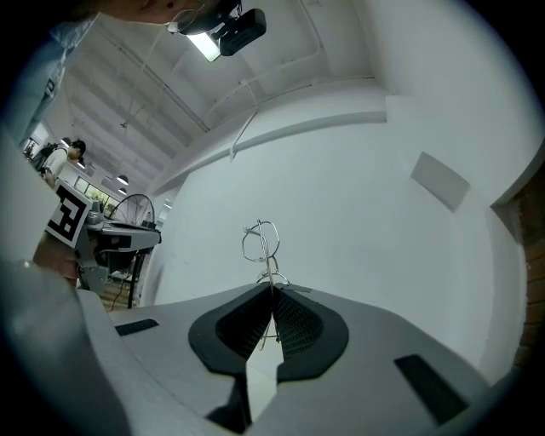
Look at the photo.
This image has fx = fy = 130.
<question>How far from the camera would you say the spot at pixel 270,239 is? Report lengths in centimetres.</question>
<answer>54.8</answer>
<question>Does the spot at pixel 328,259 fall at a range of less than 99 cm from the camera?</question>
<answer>Yep</answer>
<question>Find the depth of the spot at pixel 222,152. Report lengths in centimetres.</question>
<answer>118.3</answer>
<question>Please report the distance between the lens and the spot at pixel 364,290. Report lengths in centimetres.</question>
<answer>31.2</answer>
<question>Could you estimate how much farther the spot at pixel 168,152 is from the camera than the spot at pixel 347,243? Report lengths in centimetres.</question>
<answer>264.2</answer>
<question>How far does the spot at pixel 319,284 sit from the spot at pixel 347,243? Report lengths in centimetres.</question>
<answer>16.7</answer>
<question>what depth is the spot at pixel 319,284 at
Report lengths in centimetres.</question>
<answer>38.4</answer>
